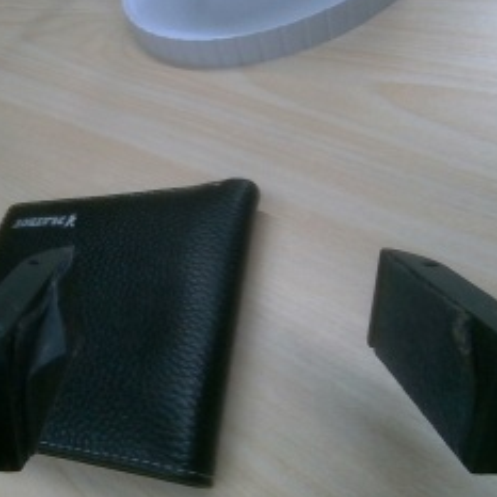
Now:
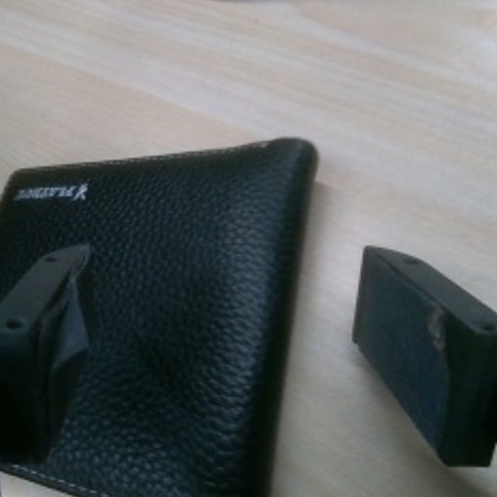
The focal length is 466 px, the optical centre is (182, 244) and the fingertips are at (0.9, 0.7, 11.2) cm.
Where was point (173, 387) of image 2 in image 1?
[143, 365]
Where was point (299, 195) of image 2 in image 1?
[243, 220]
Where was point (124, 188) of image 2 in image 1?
[106, 217]
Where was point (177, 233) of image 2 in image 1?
[148, 250]
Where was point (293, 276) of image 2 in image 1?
[238, 281]
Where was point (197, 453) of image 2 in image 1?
[160, 413]
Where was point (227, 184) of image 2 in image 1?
[188, 213]
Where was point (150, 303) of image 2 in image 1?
[126, 304]
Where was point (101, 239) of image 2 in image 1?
[86, 258]
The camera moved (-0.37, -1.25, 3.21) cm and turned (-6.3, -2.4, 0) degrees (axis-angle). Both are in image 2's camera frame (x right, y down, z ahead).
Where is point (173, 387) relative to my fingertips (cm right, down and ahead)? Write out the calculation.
Same point in image 1: (143, 365)
Lens distortion: small
Without the rotation = (143, 365) rotated by (6.3, 2.4, 0) degrees = (163, 311)
Parallax in y = 311 - 387 = -76 px
Pixels from centre = 311 - 244 = 67 px
Depth = (focal length * move down - pixels from centre * move ahead) / parallax = (466 * (-1.25) - 67 * 3.21) / (-76) = (-582.5 - 215.07) / (-76) = -797.57 / (-76) = 10.5 cm
Right of the camera = (x - centre x) * depth / focal length = (173 - 182) * 10.5 / 466 = -0.2 cm
Down from the camera = (y - centre y) * depth / focal length = (387 - 244) * 10.5 / 466 = 3.2 cm
Offset = (right, down, depth) - fingertips = (-0.2, 3.2, 10.5) - (0.9, 0.7, 11.2) = (-1.1, 2.5, -0.7) cm
Would closing now pinch that exact spot? no
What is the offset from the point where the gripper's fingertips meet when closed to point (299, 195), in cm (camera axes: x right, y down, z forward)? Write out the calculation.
Same point in image 1: (243, 220)
Lens distortion: small
Without the rotation = (243, 220) rotated by (6.3, 2.4, 0) degrees = (264, 168)
Parallax in x = 264 - 299 = -35 px
Pixels from centre = 264 - 182 = 82 px
Depth = (focal length * move right - pixels from centre * move ahead) / parallax = (466 * (-0.37) - 82 * 3.21) / (-35) = (-172.42 - 263.22) / (-35) = -435.64 / (-35) = 12.4 cm
Right of the camera = (x - centre x) * depth / focal length = (299 - 182) * 12.4 / 466 = 3.1 cm
Down from the camera = (y - centre y) * depth / focal length = (195 - 244) * 12.4 / 466 = -1.3 cm
Offset = (right, down, depth) - fingertips = (3.1, -1.3, 12.4) - (0.9, 0.7, 11.2) = (2.2, -2.0, 1.2) cm
Would closing now pinch that exact spot? no
